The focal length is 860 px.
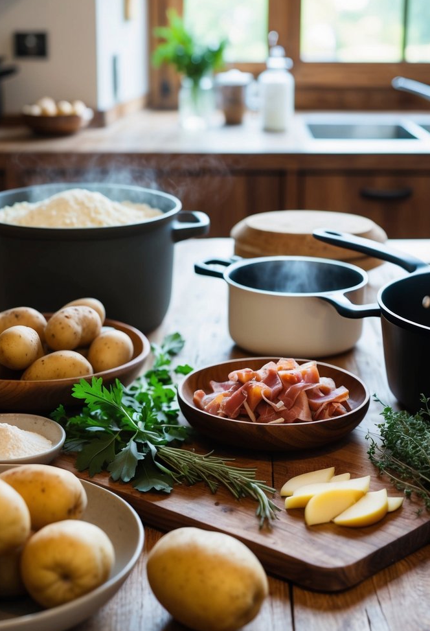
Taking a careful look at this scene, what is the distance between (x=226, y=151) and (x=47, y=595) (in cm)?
230

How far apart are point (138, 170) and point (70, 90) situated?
61 centimetres

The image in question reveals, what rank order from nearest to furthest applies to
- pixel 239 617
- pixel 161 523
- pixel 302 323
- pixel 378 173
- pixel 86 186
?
pixel 239 617 < pixel 161 523 < pixel 302 323 < pixel 86 186 < pixel 378 173

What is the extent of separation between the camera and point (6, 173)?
9.51 feet

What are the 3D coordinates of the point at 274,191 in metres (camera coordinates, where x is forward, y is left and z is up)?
(2.88, -0.20, 0.42)

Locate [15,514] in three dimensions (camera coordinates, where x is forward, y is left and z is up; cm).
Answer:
(68, 16, -16)

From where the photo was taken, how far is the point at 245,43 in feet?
12.7

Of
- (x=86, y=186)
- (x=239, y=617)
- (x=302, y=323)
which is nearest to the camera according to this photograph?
(x=239, y=617)

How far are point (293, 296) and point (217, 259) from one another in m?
0.22

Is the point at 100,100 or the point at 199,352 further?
the point at 100,100

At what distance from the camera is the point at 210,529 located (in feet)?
2.83

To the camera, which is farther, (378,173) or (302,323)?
(378,173)

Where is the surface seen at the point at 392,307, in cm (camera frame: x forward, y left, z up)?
(120, -25, 1)

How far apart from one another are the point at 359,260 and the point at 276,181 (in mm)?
1296

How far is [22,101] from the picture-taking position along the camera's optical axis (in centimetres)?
337

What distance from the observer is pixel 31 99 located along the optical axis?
3.37 m

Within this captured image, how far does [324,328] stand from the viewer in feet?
4.21

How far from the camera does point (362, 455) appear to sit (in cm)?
102

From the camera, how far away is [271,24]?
382 centimetres

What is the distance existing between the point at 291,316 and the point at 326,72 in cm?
284

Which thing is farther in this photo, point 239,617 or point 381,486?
point 381,486

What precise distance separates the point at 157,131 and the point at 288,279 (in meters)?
2.01

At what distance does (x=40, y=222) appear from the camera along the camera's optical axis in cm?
136
